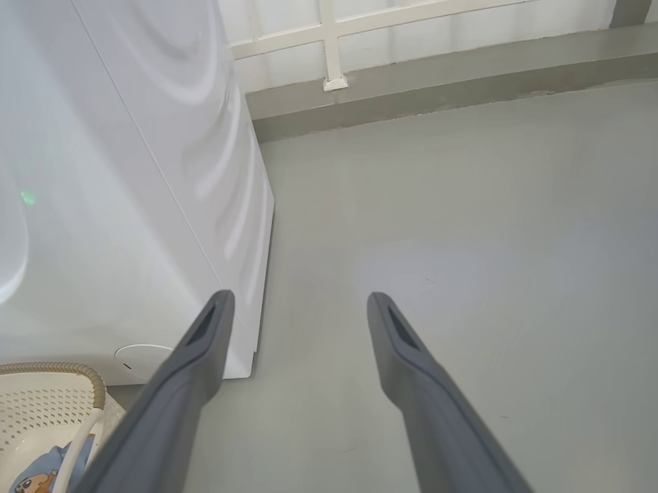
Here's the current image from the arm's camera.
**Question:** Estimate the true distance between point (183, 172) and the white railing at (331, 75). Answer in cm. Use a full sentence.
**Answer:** The straight-line distance between point (183, 172) and the white railing at (331, 75) is 78.4 cm.

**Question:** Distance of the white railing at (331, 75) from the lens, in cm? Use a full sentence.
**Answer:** Measured from the camera, the white railing at (331, 75) is 96.2 cm away.

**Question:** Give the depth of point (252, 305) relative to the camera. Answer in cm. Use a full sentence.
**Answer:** Along the camera's viewing axis, point (252, 305) is 48.8 cm out.

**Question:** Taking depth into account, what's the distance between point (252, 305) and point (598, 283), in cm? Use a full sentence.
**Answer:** The direct distance between point (252, 305) and point (598, 283) works out to 48.5 cm.

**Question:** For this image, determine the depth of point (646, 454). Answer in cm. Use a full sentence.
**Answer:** Along the camera's viewing axis, point (646, 454) is 35.5 cm out.

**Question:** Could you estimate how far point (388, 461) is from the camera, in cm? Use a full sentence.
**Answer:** Seen from the camera, point (388, 461) lies at a depth of 37.7 cm.

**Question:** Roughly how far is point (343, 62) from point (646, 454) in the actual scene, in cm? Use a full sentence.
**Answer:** Between point (343, 62) and point (646, 454), the distance is 110.1 cm.

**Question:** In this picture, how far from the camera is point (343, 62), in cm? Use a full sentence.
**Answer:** The distance between the camera and point (343, 62) comes out to 107.4 cm.

